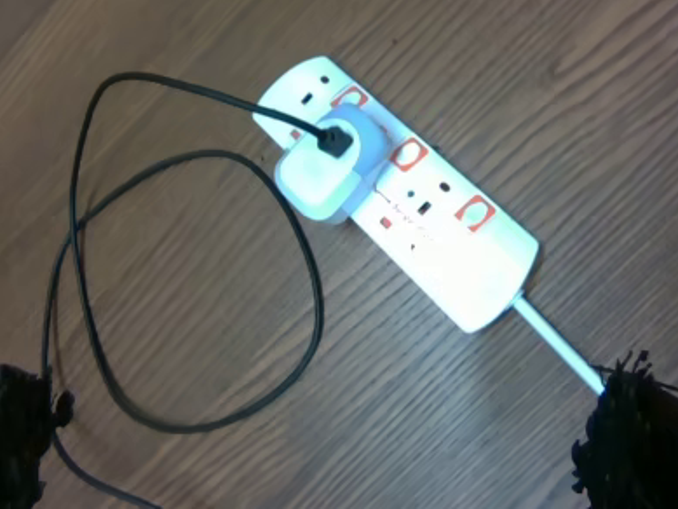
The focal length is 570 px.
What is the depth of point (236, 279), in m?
0.399
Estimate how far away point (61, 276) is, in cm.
45.2
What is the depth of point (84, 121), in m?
0.475
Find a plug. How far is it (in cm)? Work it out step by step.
Pixel: (328, 168)
Endpoints: (295, 206), (375, 126)
Size in the image = √((375 - 295)² + (206 - 126)²) = 113 px
True size ≈ 6.6 cm
Distance = focal length × true size / size in the image = 570 × 6.6 / 113 = 33.3 cm
